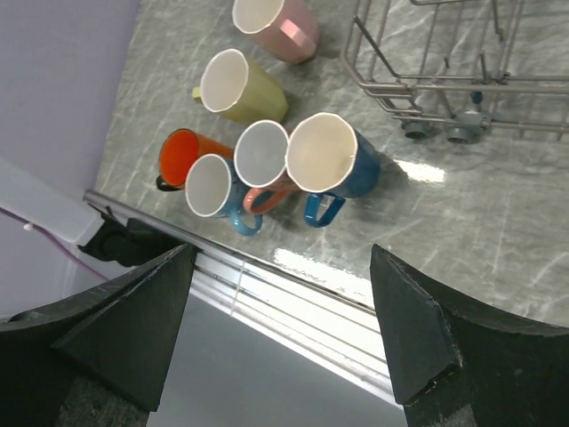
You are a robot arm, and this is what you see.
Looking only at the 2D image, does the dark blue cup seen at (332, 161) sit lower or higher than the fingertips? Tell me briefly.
In the 2D image, the dark blue cup seen at (332, 161) appears higher than the fingertips.

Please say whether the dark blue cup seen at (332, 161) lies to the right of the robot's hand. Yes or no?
Yes

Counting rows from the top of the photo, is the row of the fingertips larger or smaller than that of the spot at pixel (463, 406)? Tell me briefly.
The row number is smaller for the fingertips.

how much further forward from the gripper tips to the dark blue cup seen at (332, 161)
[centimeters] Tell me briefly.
20.5 cm.

